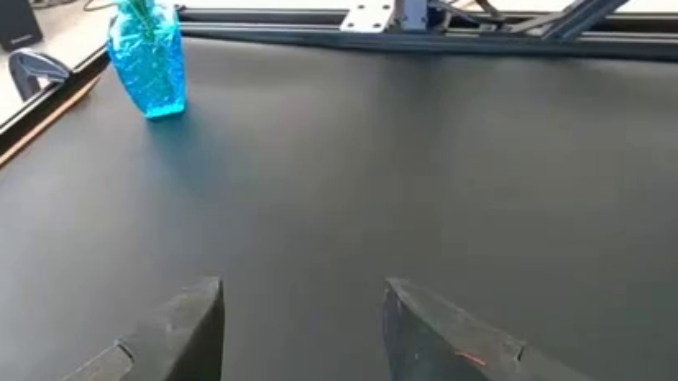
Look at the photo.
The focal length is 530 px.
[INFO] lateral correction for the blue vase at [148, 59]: left
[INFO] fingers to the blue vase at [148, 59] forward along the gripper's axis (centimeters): 42.8
